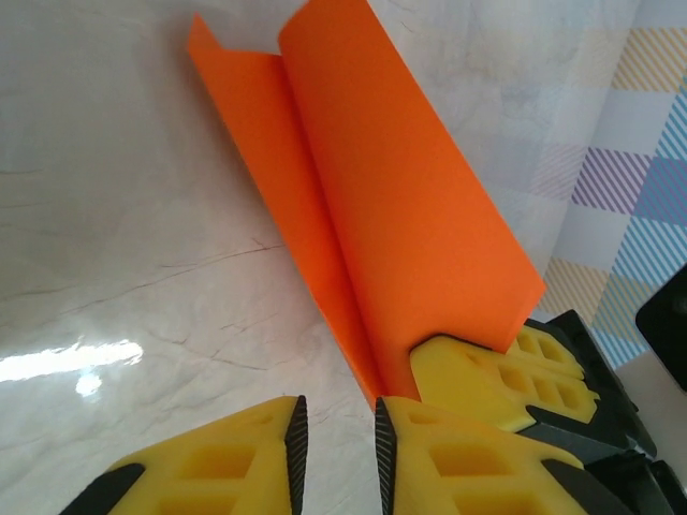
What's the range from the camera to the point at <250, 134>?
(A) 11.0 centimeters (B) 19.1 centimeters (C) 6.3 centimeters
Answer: (A) 11.0 centimeters
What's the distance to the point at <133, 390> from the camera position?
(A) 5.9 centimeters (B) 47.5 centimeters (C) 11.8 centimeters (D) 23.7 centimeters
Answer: (C) 11.8 centimeters
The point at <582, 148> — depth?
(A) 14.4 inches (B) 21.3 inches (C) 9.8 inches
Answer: (B) 21.3 inches
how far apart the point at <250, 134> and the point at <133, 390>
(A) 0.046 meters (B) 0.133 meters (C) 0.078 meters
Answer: (C) 0.078 meters
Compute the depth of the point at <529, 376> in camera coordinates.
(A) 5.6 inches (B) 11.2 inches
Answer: (A) 5.6 inches
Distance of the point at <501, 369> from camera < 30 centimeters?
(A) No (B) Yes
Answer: (B) Yes
